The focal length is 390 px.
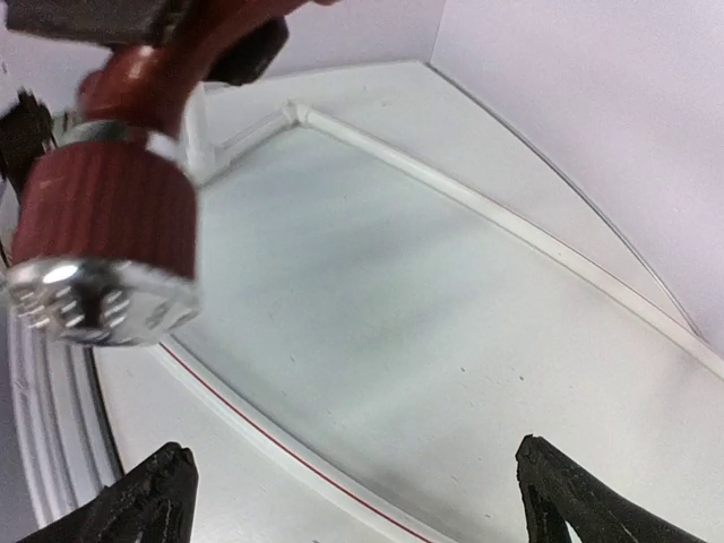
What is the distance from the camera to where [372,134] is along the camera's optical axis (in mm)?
576

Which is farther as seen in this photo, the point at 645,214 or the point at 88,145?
the point at 645,214

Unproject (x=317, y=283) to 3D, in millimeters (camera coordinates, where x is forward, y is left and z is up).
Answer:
(403, 38, -11)

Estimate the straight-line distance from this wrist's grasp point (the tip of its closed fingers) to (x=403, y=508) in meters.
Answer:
0.240

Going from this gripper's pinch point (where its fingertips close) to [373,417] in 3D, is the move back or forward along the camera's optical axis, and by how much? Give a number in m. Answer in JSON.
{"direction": "forward", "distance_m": 0.234}

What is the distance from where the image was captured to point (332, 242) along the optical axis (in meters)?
0.437

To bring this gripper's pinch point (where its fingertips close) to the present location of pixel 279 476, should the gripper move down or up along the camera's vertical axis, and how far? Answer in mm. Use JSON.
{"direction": "down", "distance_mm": 116}

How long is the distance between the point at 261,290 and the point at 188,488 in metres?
0.304

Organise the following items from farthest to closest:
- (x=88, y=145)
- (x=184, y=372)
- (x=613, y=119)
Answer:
1. (x=613, y=119)
2. (x=184, y=372)
3. (x=88, y=145)

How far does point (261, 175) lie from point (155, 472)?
1.489 feet

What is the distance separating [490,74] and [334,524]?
79.6 centimetres

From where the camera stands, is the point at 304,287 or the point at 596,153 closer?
the point at 304,287

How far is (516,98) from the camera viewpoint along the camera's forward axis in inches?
26.07

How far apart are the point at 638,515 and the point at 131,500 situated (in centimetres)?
10.2

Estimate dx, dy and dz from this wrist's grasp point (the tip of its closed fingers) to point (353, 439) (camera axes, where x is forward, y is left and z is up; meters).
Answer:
(0.219, 0.002, -0.091)

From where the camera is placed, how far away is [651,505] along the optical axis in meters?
0.285

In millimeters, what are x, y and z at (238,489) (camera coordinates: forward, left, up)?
(275, 94, -176)

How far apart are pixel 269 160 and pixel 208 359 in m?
0.290

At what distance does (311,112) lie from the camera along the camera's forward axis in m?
0.548

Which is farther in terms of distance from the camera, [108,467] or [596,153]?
[596,153]

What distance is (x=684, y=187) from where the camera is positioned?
430 millimetres

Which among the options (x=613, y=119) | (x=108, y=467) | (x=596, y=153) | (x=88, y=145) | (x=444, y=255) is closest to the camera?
(x=88, y=145)

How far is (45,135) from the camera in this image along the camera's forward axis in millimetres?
343

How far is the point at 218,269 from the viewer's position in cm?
39.6

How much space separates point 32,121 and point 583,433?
2.264ft

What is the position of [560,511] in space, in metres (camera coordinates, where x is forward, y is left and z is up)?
(0.069, -0.047, -0.055)

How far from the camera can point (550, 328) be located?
15.94 inches
